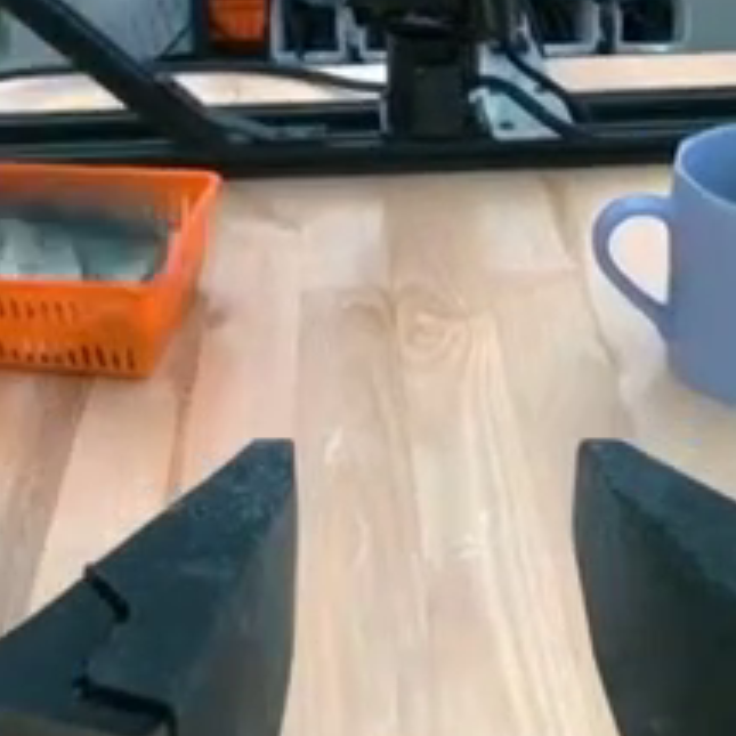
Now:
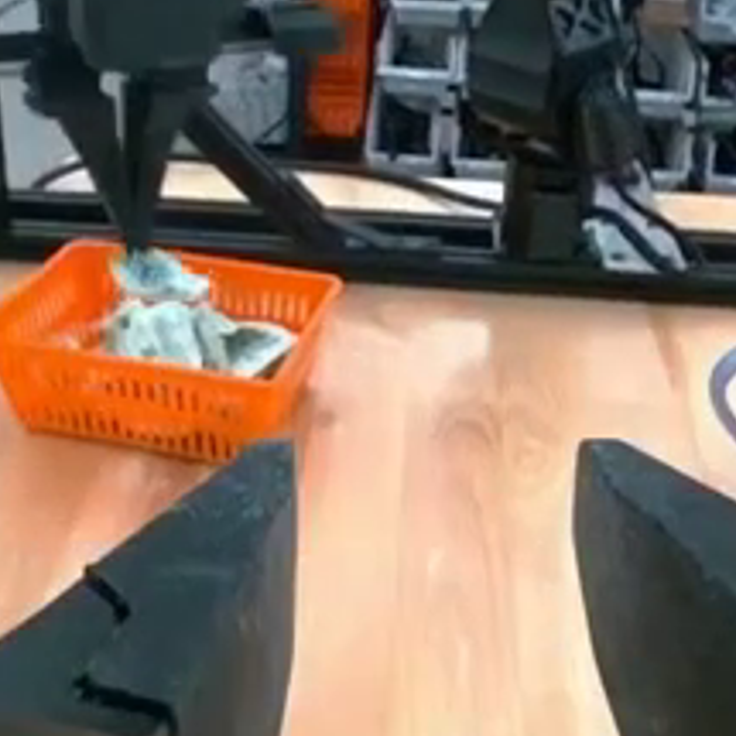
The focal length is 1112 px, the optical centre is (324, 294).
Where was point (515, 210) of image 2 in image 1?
[399, 88]
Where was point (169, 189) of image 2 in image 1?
[47, 104]
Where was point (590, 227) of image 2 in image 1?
[477, 98]
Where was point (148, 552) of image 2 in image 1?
on the gripper
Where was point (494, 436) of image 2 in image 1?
[388, 317]
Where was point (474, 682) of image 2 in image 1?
[375, 562]
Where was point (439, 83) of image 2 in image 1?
out of view
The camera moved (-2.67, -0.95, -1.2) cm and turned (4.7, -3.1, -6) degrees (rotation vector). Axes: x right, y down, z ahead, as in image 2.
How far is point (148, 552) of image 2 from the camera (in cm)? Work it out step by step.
In image 1: it moves with the camera, so can't triangulate
Depth: about 7.8 cm
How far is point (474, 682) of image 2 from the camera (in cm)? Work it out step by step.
In image 1: (375, 562)
Lens distortion: small
Without the rotation = (375, 562) rotated by (-4.7, 3.1, 6) degrees = (403, 669)
Shift in x = 403 - 474 = -71 px
Pixels from centre = 403 - 324 = 79 px
Depth = (focal length * move right - pixels from centre * move ahead) / shift = (1112 * (-2.67) - 79 * (-1.2)) / (-71) = (-2969.04 - (-94.8)) / (-71) = -2874.24 / (-71) = 40.5 cm
